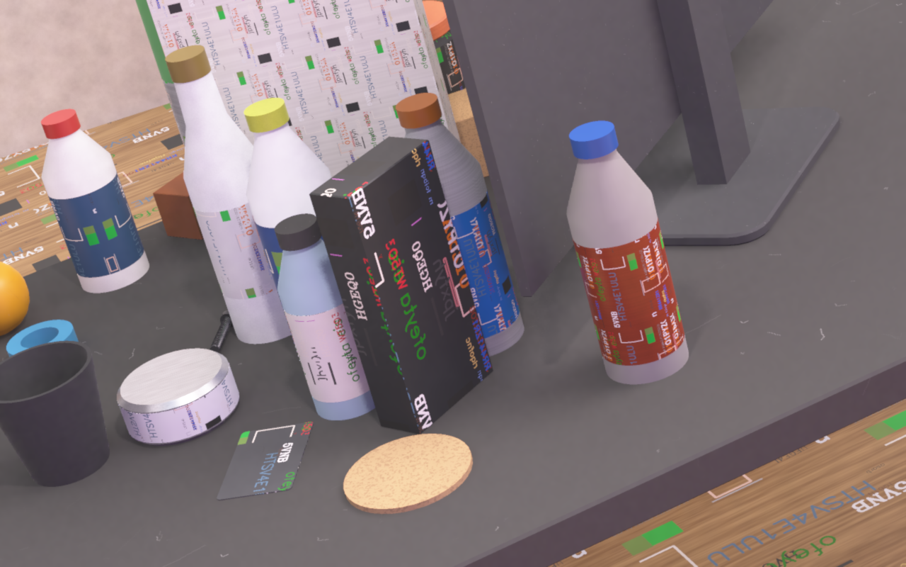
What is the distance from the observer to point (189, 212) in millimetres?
1835

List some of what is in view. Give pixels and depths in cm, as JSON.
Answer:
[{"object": "bottle", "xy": [623, 262], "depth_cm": 139.8}]

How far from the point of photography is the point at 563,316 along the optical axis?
61.19 inches

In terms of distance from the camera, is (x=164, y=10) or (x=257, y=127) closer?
(x=257, y=127)

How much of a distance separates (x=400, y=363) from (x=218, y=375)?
169 mm

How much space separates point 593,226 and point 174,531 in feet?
1.134

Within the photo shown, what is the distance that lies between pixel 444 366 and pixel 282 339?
0.697 feet

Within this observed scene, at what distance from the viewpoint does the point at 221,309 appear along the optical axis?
1711 mm

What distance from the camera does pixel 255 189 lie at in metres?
1.521

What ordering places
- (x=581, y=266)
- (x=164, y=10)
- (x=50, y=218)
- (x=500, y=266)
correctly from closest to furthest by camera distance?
(x=581, y=266) → (x=500, y=266) → (x=164, y=10) → (x=50, y=218)

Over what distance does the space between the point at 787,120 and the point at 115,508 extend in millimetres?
639

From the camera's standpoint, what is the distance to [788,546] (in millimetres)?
2292

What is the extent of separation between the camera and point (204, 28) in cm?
161.9

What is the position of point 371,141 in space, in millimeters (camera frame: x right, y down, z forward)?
(-64, -111, 1658)

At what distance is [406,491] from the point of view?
54.57 inches

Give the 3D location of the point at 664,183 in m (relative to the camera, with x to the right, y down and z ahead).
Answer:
(0.167, -0.079, 1.687)

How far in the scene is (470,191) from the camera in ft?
4.854

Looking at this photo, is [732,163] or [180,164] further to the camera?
[180,164]
